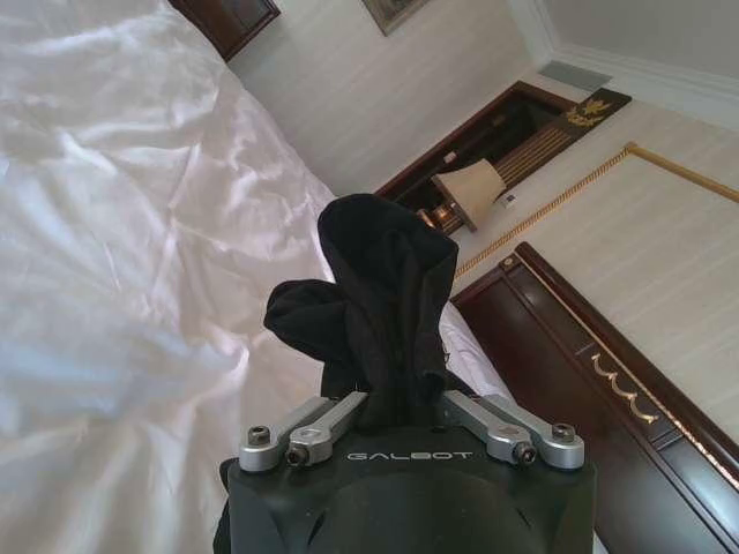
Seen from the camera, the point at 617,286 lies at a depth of 2.04 metres.
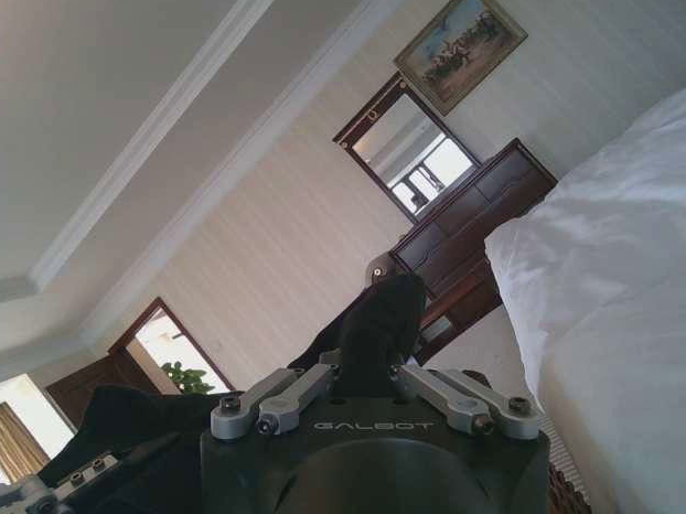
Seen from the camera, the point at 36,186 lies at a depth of 2.59 metres.
